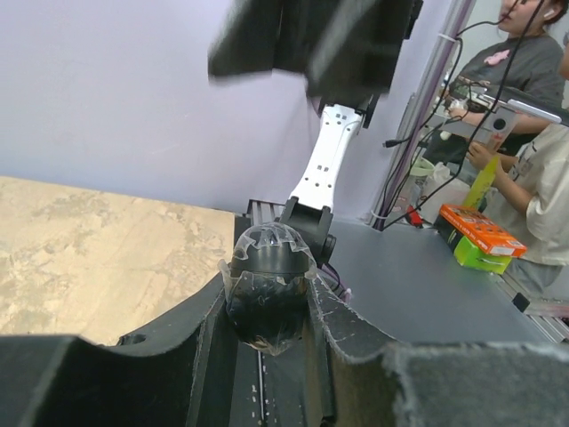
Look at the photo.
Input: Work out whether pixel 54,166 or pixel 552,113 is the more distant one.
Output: Pixel 54,166.
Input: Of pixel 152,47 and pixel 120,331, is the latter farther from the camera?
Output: no
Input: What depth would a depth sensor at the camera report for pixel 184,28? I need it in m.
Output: I'd estimate 0.597 m.
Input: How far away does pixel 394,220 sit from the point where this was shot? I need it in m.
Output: Around 0.839 m.
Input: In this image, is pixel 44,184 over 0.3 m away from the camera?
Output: yes
